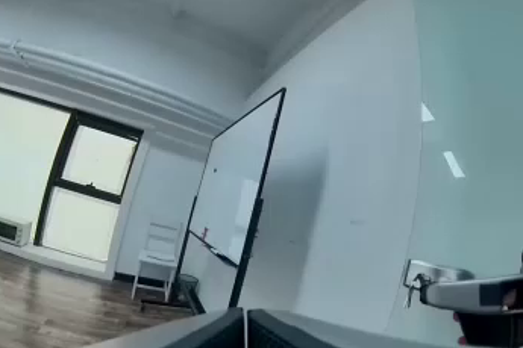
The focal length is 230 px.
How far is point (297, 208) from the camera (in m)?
1.273
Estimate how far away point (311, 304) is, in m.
0.972
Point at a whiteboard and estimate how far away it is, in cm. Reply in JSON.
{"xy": [232, 180], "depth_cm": 139.9}
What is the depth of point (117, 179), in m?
2.609
